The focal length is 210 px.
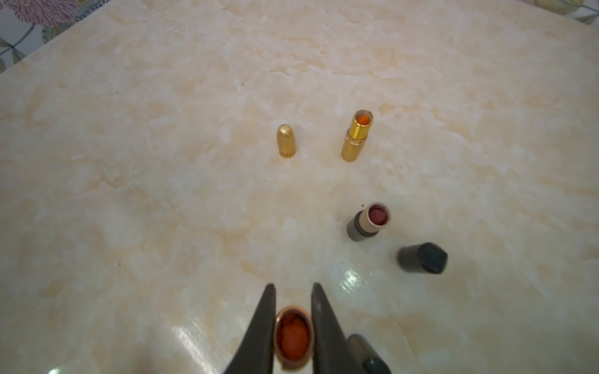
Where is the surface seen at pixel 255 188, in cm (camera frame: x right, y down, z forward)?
(-3.8, 0.8, 21.7)

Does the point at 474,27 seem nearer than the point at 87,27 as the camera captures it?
Yes

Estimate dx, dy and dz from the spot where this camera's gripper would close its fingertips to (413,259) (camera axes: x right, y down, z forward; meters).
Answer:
(0.090, 0.006, 0.063)

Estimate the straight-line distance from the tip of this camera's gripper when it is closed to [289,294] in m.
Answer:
0.095

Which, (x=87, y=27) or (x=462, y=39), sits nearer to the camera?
(x=462, y=39)

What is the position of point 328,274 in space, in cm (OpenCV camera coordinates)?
(3.2, 7.8, 18.4)

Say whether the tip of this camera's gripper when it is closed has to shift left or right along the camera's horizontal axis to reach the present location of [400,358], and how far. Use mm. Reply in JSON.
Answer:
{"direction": "right", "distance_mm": 82}

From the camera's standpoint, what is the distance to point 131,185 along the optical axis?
0.227m

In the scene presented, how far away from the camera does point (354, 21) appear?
29.7cm

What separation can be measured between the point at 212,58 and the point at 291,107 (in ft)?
0.448

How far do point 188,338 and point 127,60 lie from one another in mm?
338

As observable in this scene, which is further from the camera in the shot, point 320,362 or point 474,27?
point 474,27

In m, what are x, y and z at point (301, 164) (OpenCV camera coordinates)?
(0.010, -0.015, 0.223)

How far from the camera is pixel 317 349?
2.84 inches

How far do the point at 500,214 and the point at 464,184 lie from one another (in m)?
0.037

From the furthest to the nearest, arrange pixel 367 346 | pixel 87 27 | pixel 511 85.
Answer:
pixel 87 27 > pixel 511 85 > pixel 367 346

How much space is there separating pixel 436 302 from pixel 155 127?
1.090 ft

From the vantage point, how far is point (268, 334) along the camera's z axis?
2.79 inches

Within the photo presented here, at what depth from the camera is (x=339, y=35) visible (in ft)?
0.947

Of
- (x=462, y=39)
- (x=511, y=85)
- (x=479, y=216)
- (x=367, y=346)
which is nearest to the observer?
(x=367, y=346)

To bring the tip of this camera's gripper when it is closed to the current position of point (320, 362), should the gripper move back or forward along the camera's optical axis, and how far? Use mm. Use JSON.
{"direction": "back", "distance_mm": 31}

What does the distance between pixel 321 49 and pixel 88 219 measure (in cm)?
32.8

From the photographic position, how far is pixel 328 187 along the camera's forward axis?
0.213 m

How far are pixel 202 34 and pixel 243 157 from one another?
204mm

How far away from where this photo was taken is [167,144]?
9.55 inches

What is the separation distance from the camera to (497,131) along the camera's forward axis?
0.224 meters

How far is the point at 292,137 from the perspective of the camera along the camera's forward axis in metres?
0.203
